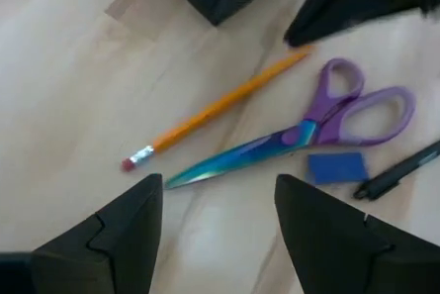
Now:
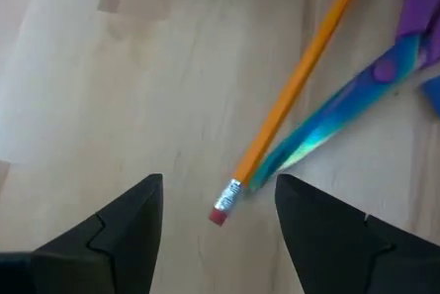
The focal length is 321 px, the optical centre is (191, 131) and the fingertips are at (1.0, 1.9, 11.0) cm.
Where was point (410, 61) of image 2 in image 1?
[305, 138]
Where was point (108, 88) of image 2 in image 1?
[89, 72]
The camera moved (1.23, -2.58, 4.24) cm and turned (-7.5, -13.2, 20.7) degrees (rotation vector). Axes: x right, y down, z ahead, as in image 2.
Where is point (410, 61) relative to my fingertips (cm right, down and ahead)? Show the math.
In image 1: (305, 138)
Lens distortion: small
With the camera's turn undone = (305, 138) rotated by (7.5, 13.2, -20.7) degrees = (385, 34)
Shift in y = 34 - 61 = -27 px
Pixels from centre = 34 - 131 = -97 px
Depth = (focal length * move down - pixels from centre * move ahead) / shift = (321 * (-2.58) - (-97) * 4.24) / (-27) = (-828.18 - (-411.28)) / (-27) = -416.9 / (-27) = 15.4 cm
Right of the camera = (x - centre x) * depth / focal length = (410 - 191) * 15.4 / 321 = 10.5 cm
Down from the camera = (y - centre y) * depth / focal length = (61 - 131) * 15.4 / 321 = -3.4 cm
Offset = (right, down, depth) - fingertips = (10.5, -3.4, 15.4) - (1.0, 1.9, 11.0) = (9.5, -5.3, 4.4) cm
Between the fingers? no
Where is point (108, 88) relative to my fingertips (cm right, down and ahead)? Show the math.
In image 1: (89, 72)
Lens distortion: small
With the camera's turn undone = (89, 72) rotated by (7.5, 13.2, -20.7) degrees = (142, 59)
Shift in x = 142 - 108 = 34 px
Pixels from centre = 142 - 191 = -49 px
Depth = (focal length * move right - pixels from centre * move ahead) / shift = (321 * 1.23 - (-49) * 4.24) / 34 = (394.83 - (-207.76)) / 34 = 602.59 / 34 = 17.7 cm
Right of the camera = (x - centre x) * depth / focal length = (108 - 191) * 17.7 / 321 = -4.6 cm
Down from the camera = (y - centre y) * depth / focal length = (88 - 131) * 17.7 / 321 = -2.4 cm
Offset = (right, down, depth) - fingertips = (-4.6, -2.4, 17.7) - (1.0, 1.9, 11.0) = (-5.6, -4.3, 6.7) cm
Between the fingers? no
